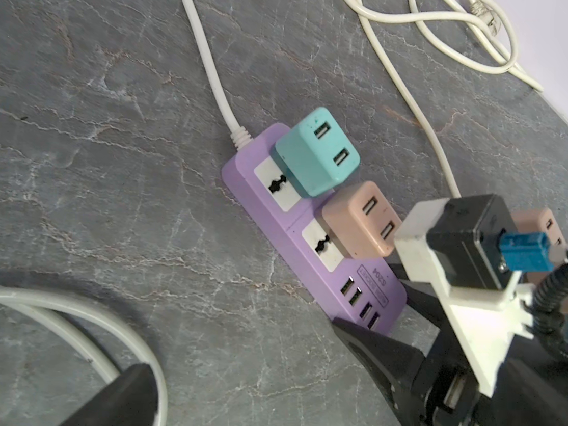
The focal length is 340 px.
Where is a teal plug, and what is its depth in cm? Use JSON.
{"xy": [317, 156], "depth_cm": 19.4}
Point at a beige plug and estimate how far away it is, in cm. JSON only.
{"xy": [360, 217], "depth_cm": 20.1}
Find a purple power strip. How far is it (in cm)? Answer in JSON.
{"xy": [381, 298], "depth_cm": 25.1}
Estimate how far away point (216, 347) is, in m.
0.22
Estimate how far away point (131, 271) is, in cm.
20.4
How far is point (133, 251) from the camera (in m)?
0.21
